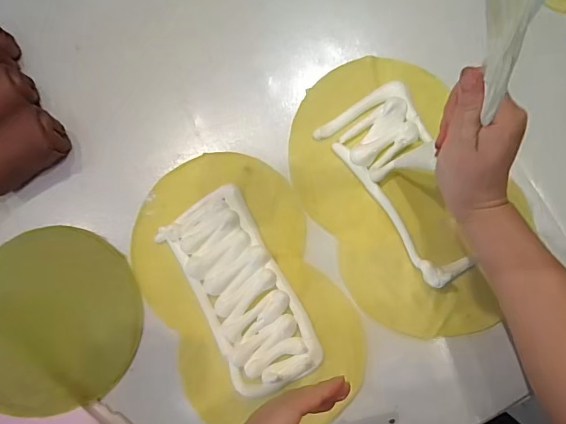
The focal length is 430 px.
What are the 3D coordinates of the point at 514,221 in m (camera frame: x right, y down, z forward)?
(0.188, 0.008, 0.345)

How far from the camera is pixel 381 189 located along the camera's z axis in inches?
18.78

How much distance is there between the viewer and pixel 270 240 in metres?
0.478

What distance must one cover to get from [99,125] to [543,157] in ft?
1.695

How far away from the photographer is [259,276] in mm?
468

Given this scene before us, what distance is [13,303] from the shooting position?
465 mm

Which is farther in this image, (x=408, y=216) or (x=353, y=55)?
(x=353, y=55)

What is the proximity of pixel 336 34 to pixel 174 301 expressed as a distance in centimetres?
40.3

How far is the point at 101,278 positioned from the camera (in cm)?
49.2

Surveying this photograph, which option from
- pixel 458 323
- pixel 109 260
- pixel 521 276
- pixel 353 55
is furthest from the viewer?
pixel 353 55

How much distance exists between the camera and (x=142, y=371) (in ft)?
1.572

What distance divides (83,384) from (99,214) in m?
0.190

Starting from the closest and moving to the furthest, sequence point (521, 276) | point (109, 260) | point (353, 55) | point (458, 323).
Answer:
point (521, 276) → point (458, 323) → point (109, 260) → point (353, 55)

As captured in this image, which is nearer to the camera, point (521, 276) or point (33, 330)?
point (521, 276)

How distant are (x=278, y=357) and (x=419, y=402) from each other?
0.156 m

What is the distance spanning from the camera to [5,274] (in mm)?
474

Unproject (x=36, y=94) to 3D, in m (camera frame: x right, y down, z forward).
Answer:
(-0.291, -0.137, 0.531)

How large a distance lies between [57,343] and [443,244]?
43.4 centimetres

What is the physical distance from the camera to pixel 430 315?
44.8 cm

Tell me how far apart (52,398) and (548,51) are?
65.7cm

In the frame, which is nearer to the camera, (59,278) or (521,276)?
(521,276)

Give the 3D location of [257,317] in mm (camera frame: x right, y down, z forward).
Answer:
(-27, 114, 459)

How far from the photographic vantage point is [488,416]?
426mm
